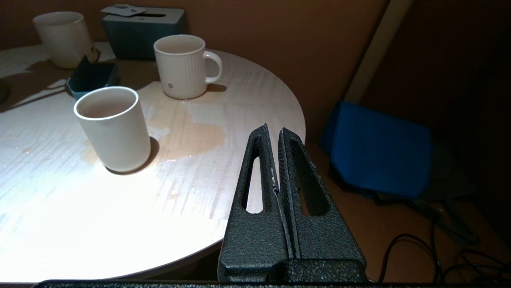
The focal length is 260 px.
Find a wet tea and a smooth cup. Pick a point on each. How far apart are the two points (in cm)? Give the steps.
Wet tea: at (196, 139), depth ~ 42.1 cm
Smooth cup: at (114, 128), depth ~ 30.4 cm
Gap in the image plane ~ 7.0 cm
Depth gap = 42.1 - 30.4 = 11.7 cm
Distance = sqrt(gap in the image plane**2 + depth gap**2) = sqrt(7.0**2 + 11.7**2) = 13.6 cm
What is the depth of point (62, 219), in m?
0.303
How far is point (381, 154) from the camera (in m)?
0.712
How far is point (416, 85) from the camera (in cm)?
73.2
